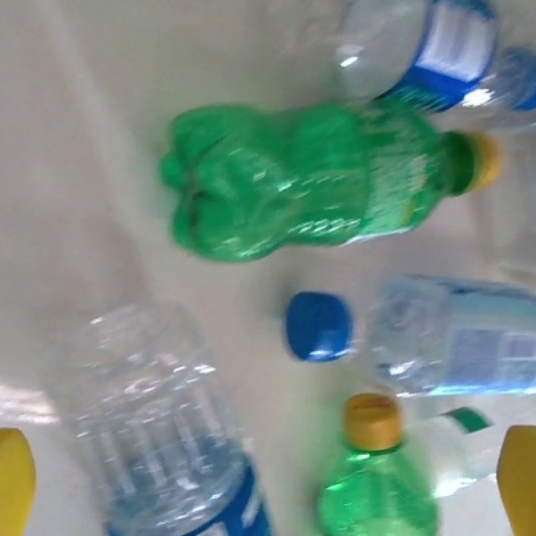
Operator: Starting at the middle of the photo, does the path to the green bottle at pixel (378, 512) head away from or towards the right border?
a: away from b: towards
Robot: b: towards
Operator: If the camera image were accidentally flipped horizontally once, which side of the gripper would the blue label at pixel (455, 55) be on, right or left?
a: right b: left
Robot: b: left
Operator: If the blue label at pixel (455, 55) and the blue cap at pixel (318, 321) were accidentally swapped, on which side of the blue cap at pixel (318, 321) would the blue label at pixel (455, 55) then be, right or left?
a: left b: right
Robot: a: left
Operator: Seen from the wrist camera, if a straight sideways move brings the gripper against the green bottle at pixel (378, 512), which side of the green bottle at pixel (378, 512), right or left, stays untouched?
a: left b: right
Robot: b: right
